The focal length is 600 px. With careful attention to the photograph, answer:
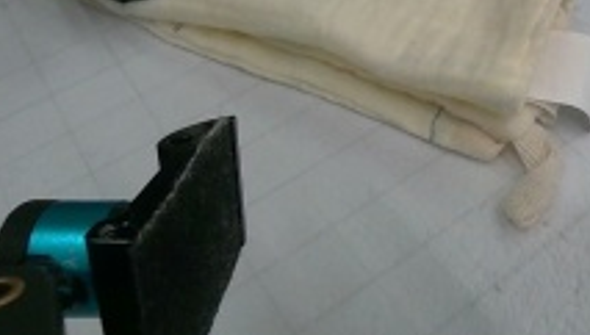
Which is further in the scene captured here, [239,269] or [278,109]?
[278,109]

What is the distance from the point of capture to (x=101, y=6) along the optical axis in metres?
0.234

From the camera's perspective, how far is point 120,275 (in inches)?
2.80

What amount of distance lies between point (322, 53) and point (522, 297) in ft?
0.309

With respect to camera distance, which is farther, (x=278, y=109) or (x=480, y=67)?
(x=278, y=109)

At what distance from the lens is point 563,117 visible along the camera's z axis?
175mm

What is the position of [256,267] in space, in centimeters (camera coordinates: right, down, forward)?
(-1.0, 2.6, 16.3)

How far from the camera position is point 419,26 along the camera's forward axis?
0.583ft

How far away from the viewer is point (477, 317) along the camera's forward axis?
14.6cm

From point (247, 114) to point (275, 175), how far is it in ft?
0.085

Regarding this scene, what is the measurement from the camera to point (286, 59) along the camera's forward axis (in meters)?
0.200

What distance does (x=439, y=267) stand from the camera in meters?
0.155

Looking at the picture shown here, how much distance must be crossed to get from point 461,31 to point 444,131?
3.0 cm

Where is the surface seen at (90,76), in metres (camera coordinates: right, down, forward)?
(-0.069, -0.032, 0.214)

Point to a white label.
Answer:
(583, 78)

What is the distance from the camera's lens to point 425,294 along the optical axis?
151mm

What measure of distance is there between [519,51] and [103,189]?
0.127 metres
